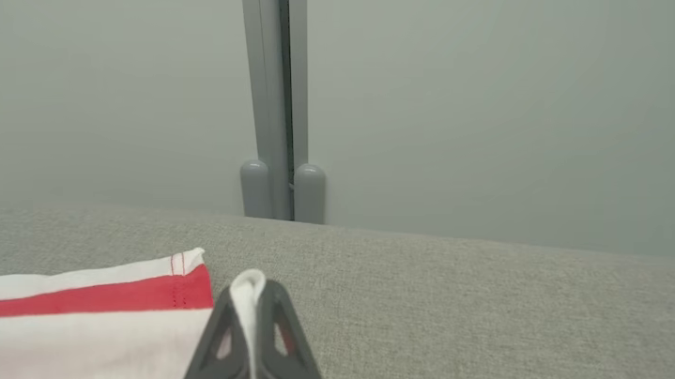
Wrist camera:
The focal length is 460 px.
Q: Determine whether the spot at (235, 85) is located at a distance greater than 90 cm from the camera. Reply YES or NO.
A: NO
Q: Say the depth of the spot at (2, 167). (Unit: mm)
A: 669 mm
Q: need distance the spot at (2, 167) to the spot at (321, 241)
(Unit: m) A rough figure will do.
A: 0.67 m
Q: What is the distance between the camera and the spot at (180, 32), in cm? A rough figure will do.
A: 53 cm
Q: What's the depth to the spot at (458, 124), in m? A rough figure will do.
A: 0.54 m
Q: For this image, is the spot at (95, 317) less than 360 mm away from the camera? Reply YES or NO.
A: YES
